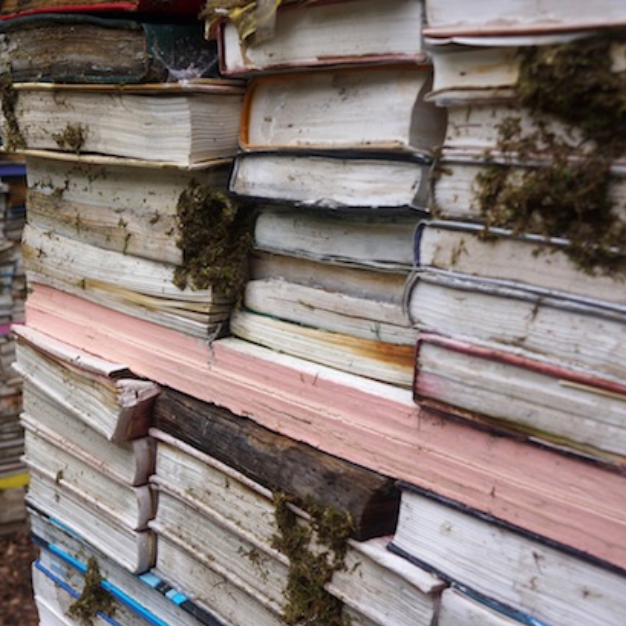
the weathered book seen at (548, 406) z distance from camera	34.6 in
